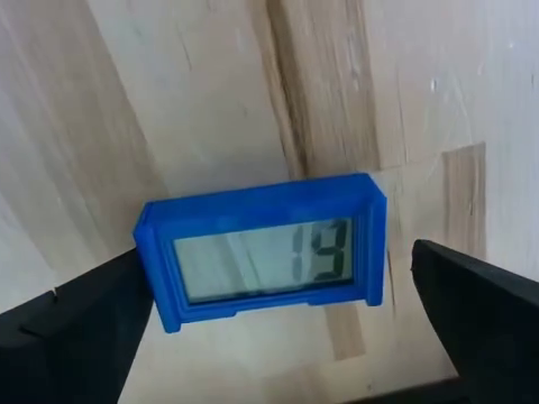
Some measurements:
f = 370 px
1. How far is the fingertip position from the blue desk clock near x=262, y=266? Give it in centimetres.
That's about 1.1 centimetres.
